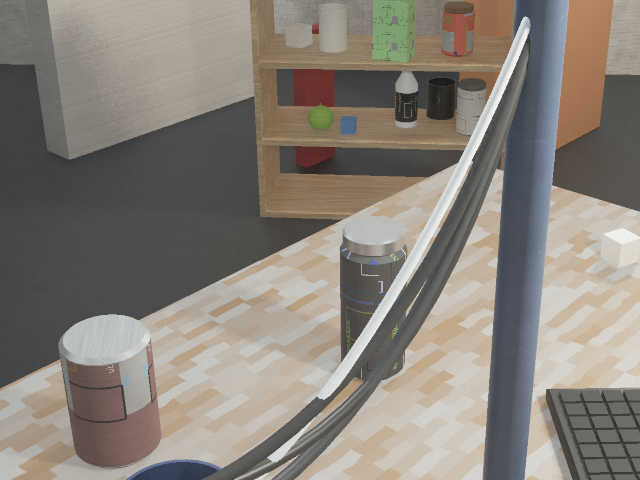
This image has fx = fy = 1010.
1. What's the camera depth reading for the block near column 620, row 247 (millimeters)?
Looks like 1131 mm.
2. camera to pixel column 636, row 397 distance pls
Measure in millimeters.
About 894 mm from the camera.
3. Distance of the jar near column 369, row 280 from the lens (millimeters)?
That's 898 mm.
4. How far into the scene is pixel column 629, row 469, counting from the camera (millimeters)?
Estimated at 808 mm.
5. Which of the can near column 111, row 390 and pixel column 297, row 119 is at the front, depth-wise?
Should be the can near column 111, row 390.
